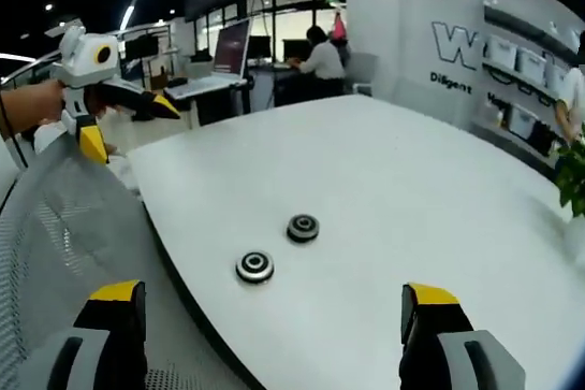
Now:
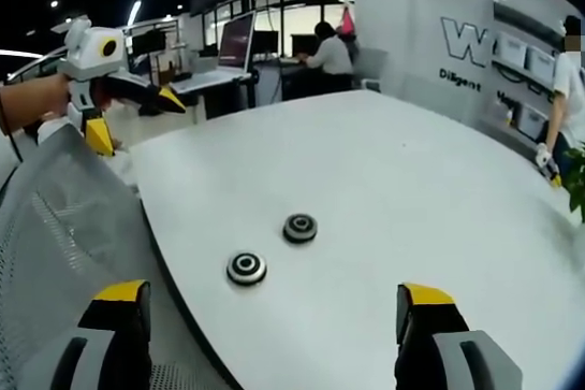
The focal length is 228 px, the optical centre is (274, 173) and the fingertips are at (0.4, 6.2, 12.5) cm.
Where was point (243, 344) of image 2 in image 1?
[255, 340]
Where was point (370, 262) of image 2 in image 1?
[371, 260]
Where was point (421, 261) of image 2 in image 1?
[419, 259]
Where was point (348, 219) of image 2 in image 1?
[347, 219]
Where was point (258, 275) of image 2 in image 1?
[266, 273]
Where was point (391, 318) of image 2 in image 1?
[394, 314]
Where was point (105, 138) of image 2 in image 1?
[99, 144]
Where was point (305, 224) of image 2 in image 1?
[308, 224]
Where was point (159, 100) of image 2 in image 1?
[153, 106]
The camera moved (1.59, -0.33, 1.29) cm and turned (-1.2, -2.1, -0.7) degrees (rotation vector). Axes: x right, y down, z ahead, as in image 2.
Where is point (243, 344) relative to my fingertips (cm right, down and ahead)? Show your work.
Same point in image 1: (255, 340)
Lens distortion: too large to triangulate
Depth by eye ≈ 16.9 cm
Right of the camera ≈ -3.0 cm
Down from the camera ≈ 16.1 cm
Offset = (right, down, depth) − fingertips = (-3.0, 16.1, 16.9) − (0.4, 6.2, 12.5) = (-3.4, 9.9, 4.4) cm
If I closed now, would that point be between the fingertips? no
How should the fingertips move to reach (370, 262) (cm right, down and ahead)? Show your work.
Same point in image 1: (371, 260)
Lens distortion: too large to triangulate
Depth by eye ≈ 24.7 cm
Right of the camera ≈ 11.8 cm
Down from the camera ≈ 11.0 cm
Offset = (right, down, depth) − fingertips = (11.8, 11.0, 24.7) − (0.4, 6.2, 12.5) = (11.4, 4.8, 12.2) cm
If I closed now, would that point be between the fingertips? no
